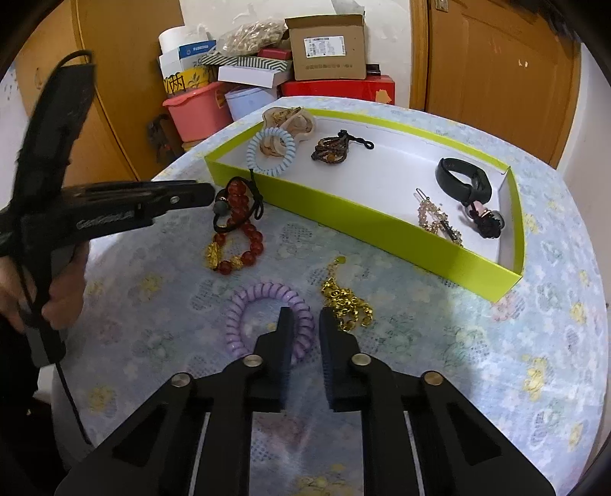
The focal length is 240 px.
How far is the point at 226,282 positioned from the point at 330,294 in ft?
0.230

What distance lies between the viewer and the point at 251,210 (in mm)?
166

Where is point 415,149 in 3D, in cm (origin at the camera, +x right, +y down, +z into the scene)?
(12.1, -11.7, 21.7)

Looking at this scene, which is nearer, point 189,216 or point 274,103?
point 189,216

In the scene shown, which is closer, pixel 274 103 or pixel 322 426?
pixel 322 426

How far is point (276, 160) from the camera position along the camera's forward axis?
0.235 metres

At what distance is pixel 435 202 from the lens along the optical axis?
174 mm

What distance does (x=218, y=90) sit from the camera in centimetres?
65.7

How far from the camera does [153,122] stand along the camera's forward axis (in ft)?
2.065

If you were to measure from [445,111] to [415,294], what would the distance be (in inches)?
38.16

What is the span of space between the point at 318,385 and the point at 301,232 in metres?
0.105

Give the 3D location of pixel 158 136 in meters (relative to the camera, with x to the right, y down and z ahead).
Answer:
(-0.540, -0.444, 0.668)

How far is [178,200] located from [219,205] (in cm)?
4.7

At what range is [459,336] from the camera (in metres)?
0.109

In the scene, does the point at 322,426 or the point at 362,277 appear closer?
the point at 322,426

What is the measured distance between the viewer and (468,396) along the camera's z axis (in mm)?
87

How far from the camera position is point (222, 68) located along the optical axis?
0.557 m

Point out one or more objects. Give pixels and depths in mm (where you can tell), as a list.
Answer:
- lime-green tray (344, 208): 145 mm
- red bead bracelet (244, 244)
- gold chain (346, 301)
- purple coil tie (269, 320)
